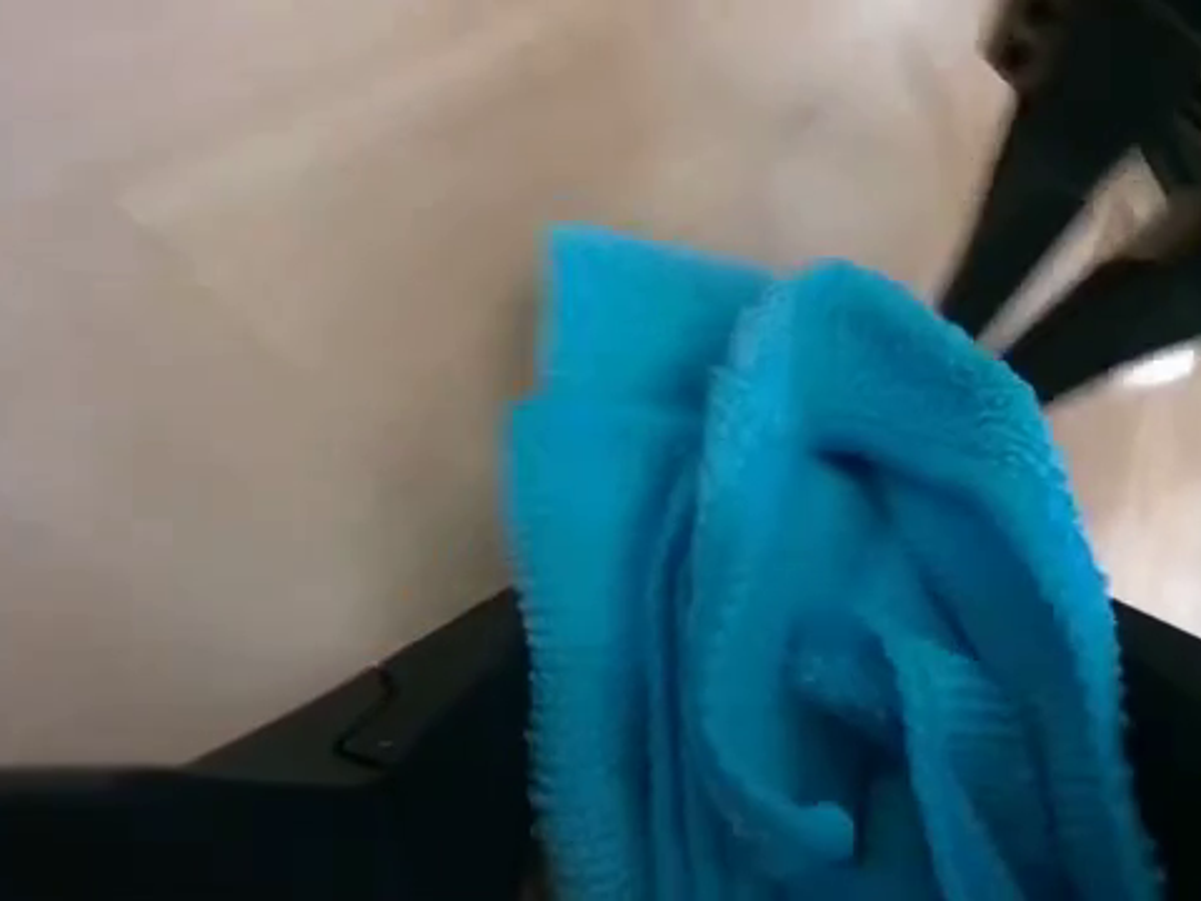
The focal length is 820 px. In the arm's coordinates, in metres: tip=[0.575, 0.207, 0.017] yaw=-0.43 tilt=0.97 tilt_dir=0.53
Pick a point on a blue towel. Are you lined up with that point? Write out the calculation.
Blue towel: at (819, 609)
Where the gripper would land, going straight down: (803, 594)
Offset right in the image ≈ -0.012 m
Offset up in the image ≈ -0.005 m
Image right, in the arm's axes = (cos(yaw), sin(yaw)) = (cos(-0.43), sin(-0.43)) = (0.909, -0.417)
Image up, in the arm's axes = (-sin(yaw), cos(yaw)) = (0.417, 0.909)
Move = offset right × image right + offset up × image up = -0.012 × (0.909, -0.417) + (-0.005) × (0.417, 0.909) = (-0.013, 0.000) m
Target = tip + move = (0.575, 0.207) + (-0.013, 0.000) = (0.562, 0.207) m
Distance to move = √((-0.013)² + 0.000²) = 0.013 m
Lined up (within 0.02 m)? 0.013 < 0.02, so yes
